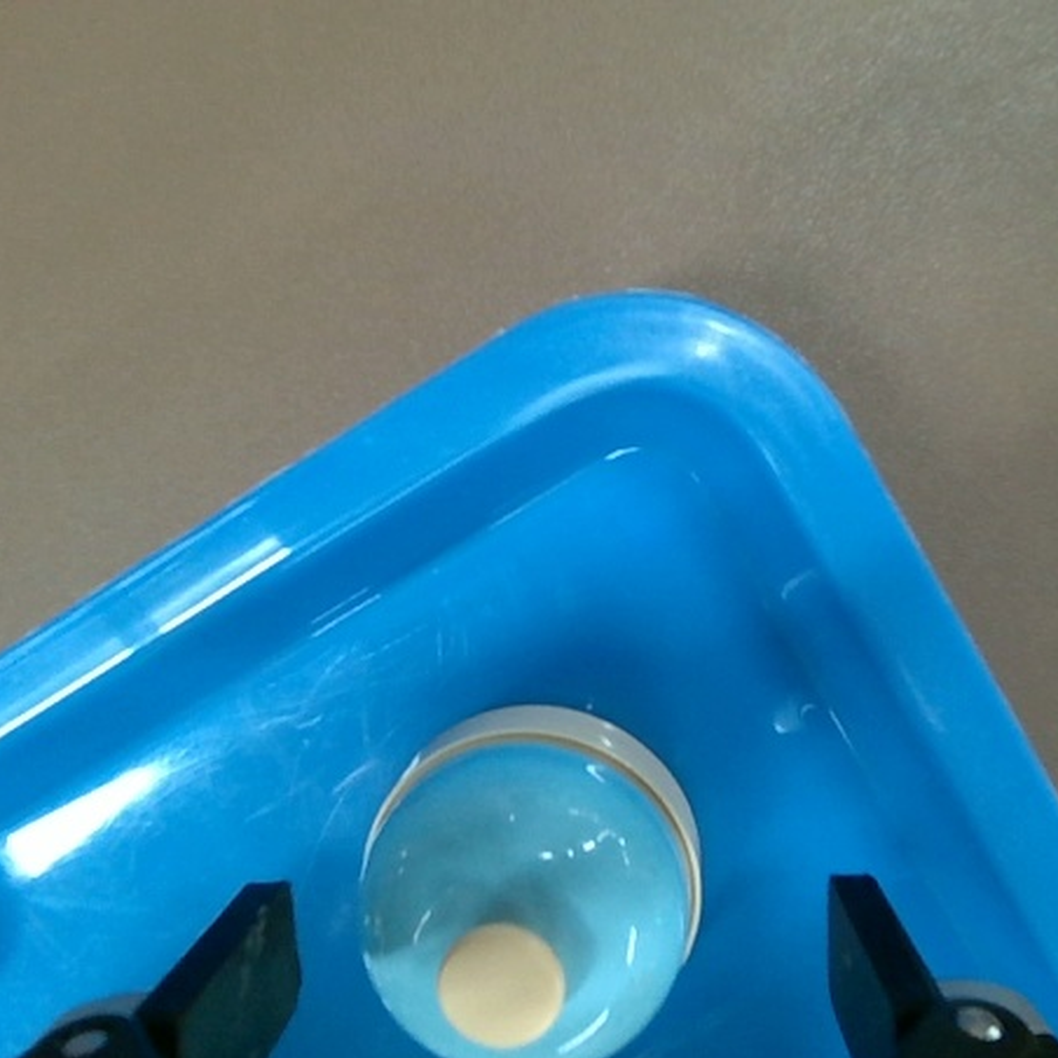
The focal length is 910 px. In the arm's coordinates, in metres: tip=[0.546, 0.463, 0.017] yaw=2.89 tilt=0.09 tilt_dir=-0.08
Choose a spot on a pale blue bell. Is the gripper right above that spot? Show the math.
Pale blue bell: at (534, 885)
Where the gripper would land: (561, 895)
Offset right in the picture ≈ -0.002 m
Offset up in the picture ≈ 0.012 m
Picture right, in the arm's axes = (cos(yaw), sin(yaw)) = (cos(2.89), sin(2.89)) = (-0.969, 0.249)
Picture up, in the arm's axes = (-sin(yaw), cos(yaw)) = (-0.249, -0.969)
Move = offset right × picture right + offset up × picture up = -0.002 × (-0.969, 0.249) + 0.012 × (-0.249, -0.969) = (-0.001, -0.012) m
Goal = tip + move = (0.546, 0.463) + (-0.001, -0.012) = (0.545, 0.451) m
Length of the move = √((-0.001)² + (-0.012)²) = 0.012 m
Lined up (within 0.02 m)? 0.012 < 0.02, so yes
